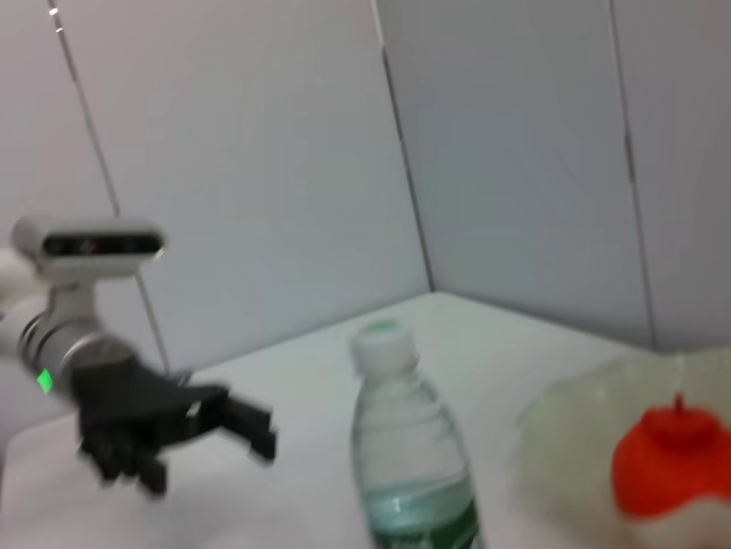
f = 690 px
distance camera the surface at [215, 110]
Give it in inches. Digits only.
34.4

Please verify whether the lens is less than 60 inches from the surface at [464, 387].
Yes

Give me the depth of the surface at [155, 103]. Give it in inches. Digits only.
33.1

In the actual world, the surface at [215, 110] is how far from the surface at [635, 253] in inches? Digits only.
20.8

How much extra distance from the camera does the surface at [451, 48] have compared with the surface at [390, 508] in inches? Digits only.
19.4

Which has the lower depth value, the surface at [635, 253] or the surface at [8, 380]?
surface at [635, 253]

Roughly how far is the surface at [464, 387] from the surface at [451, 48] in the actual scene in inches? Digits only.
16.2

